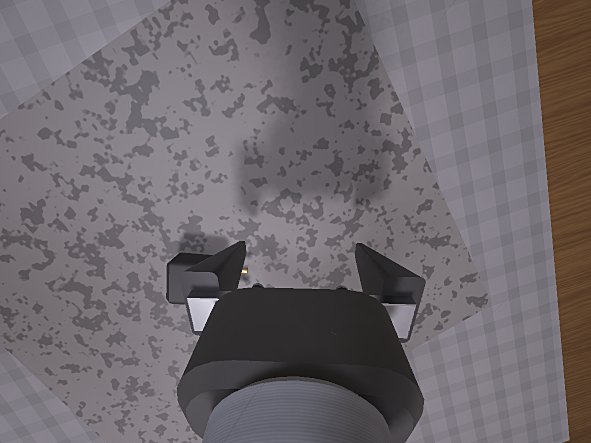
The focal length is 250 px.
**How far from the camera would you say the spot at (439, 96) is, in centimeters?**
It's about 18.8cm away.

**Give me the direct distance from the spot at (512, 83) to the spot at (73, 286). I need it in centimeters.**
Estimated: 36.0cm.

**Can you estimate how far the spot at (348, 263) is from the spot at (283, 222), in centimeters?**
approx 6.3cm

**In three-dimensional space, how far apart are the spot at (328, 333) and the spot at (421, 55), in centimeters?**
19.9cm

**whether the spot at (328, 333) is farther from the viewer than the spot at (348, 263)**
No.

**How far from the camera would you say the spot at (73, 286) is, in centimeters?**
Depth: 18.7cm.

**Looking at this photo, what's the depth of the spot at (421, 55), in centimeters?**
18.2cm, roughly.

